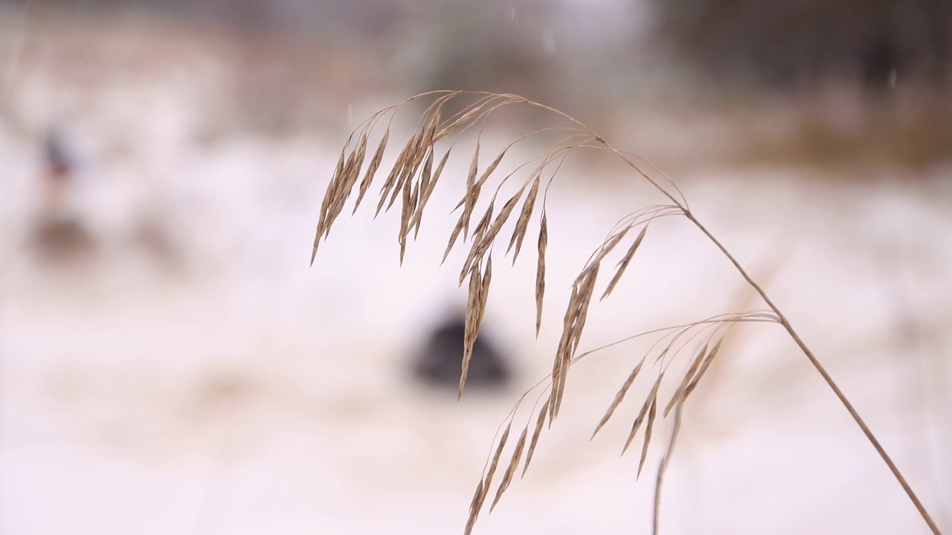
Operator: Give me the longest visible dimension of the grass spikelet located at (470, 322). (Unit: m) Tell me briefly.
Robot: 0.027 meters, roughly.
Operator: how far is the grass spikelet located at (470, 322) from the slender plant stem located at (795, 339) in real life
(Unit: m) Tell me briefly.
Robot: roughly 0.061 meters
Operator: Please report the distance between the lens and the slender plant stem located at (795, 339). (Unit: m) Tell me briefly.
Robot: Around 0.127 meters.
